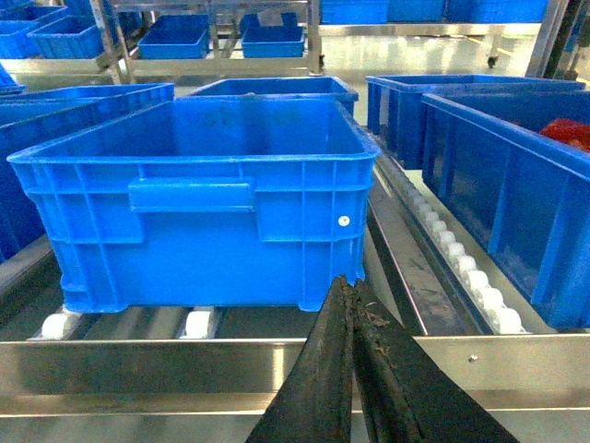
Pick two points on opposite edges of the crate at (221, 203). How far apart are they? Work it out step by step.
Physical span ≈ 29.1 cm
Opposite edges: (36, 205), (367, 202)
Span in the image = √((367 − 36)² + (205 − 202)²) = 331 px
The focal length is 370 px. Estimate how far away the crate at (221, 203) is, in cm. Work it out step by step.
Distance = focal length × physical span / span in the image = 370 × 29.1 / 331 = 32.5 cm
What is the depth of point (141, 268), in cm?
33.9
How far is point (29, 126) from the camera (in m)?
0.519
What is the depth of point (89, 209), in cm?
31.3
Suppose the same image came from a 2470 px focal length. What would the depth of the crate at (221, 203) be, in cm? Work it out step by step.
Distance = focal length × physical span / span in the image = 2470 × 29.1 / 331 = 217.2 cm
